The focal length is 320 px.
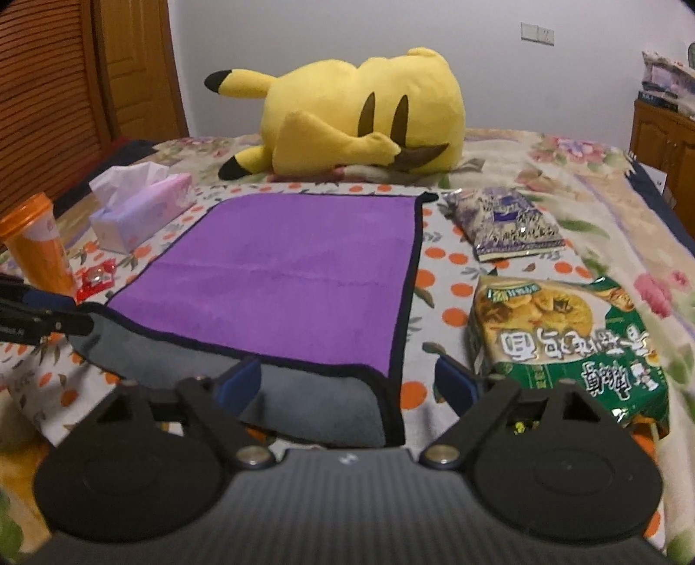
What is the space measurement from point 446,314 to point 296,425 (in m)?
0.15

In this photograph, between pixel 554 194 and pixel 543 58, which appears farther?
pixel 543 58

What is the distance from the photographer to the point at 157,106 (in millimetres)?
1425

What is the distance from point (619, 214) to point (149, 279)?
2.398 feet

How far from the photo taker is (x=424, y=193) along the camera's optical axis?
0.43m

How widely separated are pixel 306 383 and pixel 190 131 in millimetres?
2165

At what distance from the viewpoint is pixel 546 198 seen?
448mm

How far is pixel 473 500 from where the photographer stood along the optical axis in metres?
0.04

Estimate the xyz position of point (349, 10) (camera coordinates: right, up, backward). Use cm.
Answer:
(0.0, 136.0, -115.1)

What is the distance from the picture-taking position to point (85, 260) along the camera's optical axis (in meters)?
0.37

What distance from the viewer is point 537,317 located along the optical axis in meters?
0.18

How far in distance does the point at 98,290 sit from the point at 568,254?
0.56 metres

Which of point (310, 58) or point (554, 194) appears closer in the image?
point (554, 194)

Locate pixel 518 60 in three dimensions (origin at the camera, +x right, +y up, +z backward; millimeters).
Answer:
(819, 1092, -1106)

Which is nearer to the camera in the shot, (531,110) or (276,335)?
(276,335)

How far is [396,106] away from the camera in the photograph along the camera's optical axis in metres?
0.47

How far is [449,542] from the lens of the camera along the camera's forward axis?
0.111 ft
